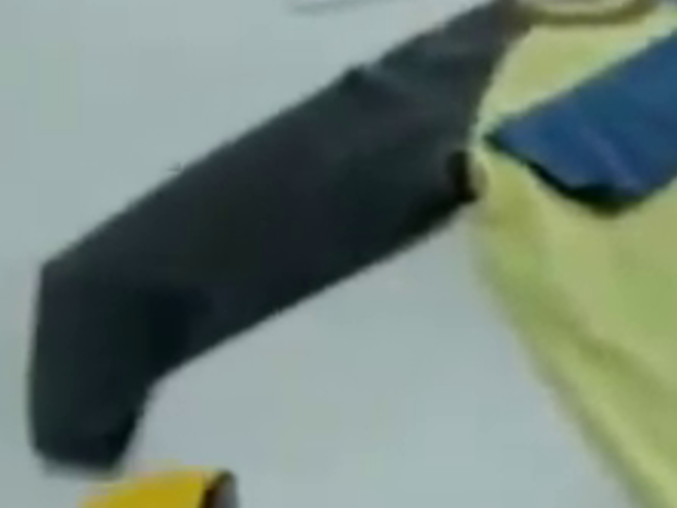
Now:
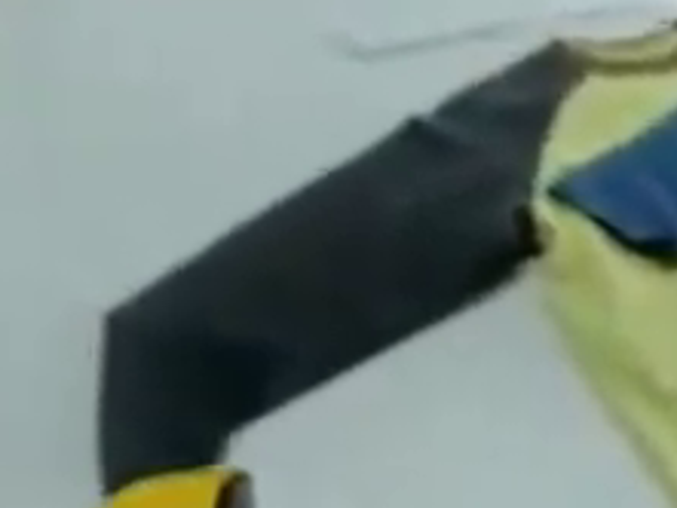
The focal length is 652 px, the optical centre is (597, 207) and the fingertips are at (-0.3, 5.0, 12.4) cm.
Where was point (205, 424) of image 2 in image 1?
[131, 373]
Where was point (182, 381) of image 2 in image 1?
[110, 330]
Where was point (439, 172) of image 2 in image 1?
[376, 123]
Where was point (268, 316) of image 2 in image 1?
[200, 265]
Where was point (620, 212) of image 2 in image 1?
[557, 159]
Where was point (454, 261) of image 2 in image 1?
[388, 211]
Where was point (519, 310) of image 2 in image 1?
[449, 256]
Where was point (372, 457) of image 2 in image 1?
[295, 404]
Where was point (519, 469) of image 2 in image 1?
[442, 418]
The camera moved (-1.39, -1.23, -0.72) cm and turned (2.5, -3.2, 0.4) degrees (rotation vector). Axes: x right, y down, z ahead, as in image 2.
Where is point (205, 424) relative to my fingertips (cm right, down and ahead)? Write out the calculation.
Same point in image 1: (131, 373)
Lens distortion: too large to triangulate
Depth by eye ≈ 22.3 cm
Right of the camera ≈ -16.2 cm
Down from the camera ≈ 9.0 cm
From the fingertips = (right, down, depth) − fingertips = (-16.2, 9.0, 22.3) − (-0.3, 5.0, 12.4) = (-15.9, 4.0, 9.9) cm
Would closing now pinch that exact spot? no
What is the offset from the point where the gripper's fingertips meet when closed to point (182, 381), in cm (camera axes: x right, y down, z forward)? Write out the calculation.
Same point in image 1: (110, 330)
Lens distortion: too large to triangulate
Depth by eye ≈ 23.6 cm
Right of the camera ≈ -18.2 cm
Down from the camera ≈ 7.6 cm
From the fingertips = (right, down, depth) − fingertips = (-18.2, 7.6, 23.6) − (-0.3, 5.0, 12.4) = (-17.9, 2.6, 11.2) cm
Would closing now pinch that exact spot? no
